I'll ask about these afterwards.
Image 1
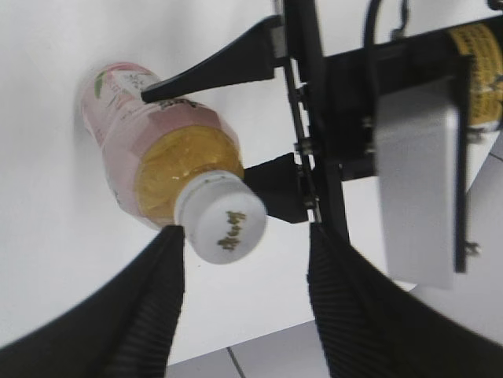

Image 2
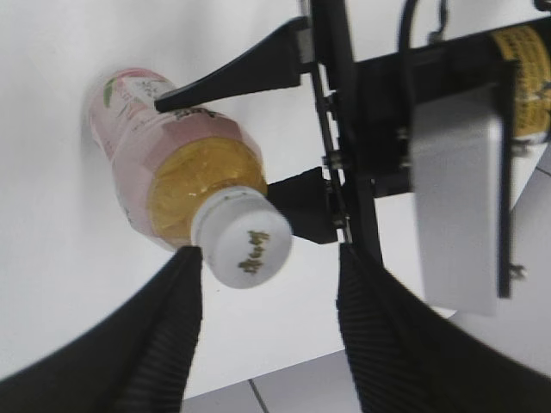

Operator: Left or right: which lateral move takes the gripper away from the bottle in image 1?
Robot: Right
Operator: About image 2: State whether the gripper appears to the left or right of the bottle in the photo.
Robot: Right
